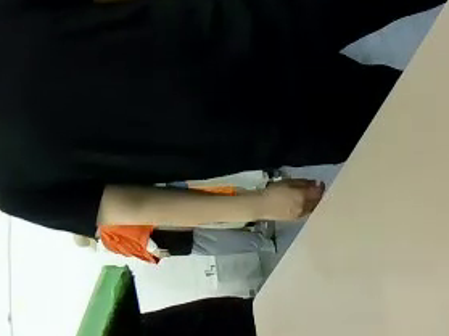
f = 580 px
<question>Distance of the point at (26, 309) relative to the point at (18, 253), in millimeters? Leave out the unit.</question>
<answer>577</answer>
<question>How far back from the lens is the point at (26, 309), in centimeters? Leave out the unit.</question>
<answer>547.5</answer>
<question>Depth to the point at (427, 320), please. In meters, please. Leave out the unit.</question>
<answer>0.523</answer>
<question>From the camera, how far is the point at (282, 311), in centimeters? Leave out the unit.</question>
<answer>110.0</answer>
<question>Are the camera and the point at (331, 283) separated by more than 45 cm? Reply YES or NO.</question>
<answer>YES</answer>
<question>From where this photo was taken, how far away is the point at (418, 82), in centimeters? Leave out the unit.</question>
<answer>52.4</answer>
